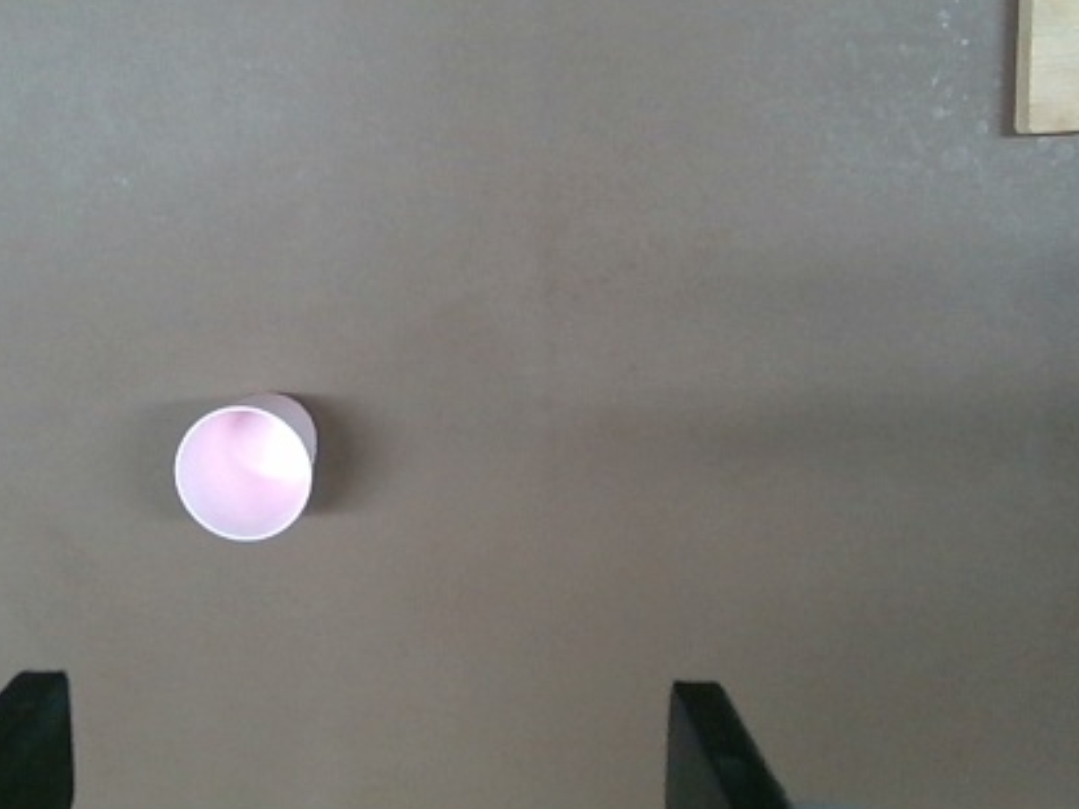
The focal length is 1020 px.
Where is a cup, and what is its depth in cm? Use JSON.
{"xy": [250, 454], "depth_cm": 63.6}
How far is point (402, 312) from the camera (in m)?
0.626
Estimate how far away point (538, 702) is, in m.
0.671
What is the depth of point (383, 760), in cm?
68.3
